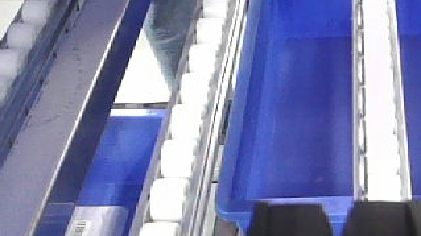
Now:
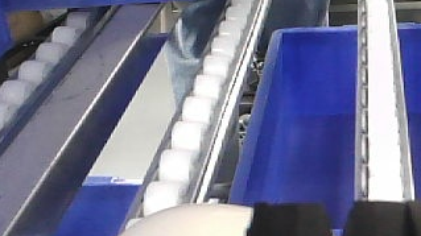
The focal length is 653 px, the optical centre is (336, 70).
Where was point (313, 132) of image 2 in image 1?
[303, 57]
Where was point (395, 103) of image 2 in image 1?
[393, 116]
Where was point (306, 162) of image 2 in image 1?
[297, 93]
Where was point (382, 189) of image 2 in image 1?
out of view
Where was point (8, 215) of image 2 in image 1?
out of view
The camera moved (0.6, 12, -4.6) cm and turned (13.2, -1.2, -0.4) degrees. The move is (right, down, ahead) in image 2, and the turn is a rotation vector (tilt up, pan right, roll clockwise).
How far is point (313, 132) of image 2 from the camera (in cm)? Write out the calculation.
In image 1: (303, 57)
Lens distortion: small
Without the rotation = (303, 57) rotated by (-13.2, 1.2, 0.4) degrees = (316, 209)
Disparity in y = 209 - 132 = 77 px
Pixels from centre = 209 - 70 = 139 px
Depth = (focal length * move down - pixels from centre * move ahead) / disparity = (653 * 12 - 139 * (-4.6)) / 77 = (7836 - (-639.4)) / 77 = 8475.4 / 77 = 110.1 cm
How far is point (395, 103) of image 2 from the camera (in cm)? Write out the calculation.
In image 1: (393, 116)
Lens distortion: small
Without the rotation = (393, 116) rotated by (-13.2, 1.2, 0.4) degrees = (409, 273)
Disparity in y = 273 - 103 = 170 px
Pixels from centre = 273 - 70 = 203 px
Depth = (focal length * move down - pixels from centre * move ahead) / disparity = (653 * 12 - 203 * (-4.6)) / 170 = (7836 - (-933.8)) / 170 = 8769.8 / 170 = 51.6 cm
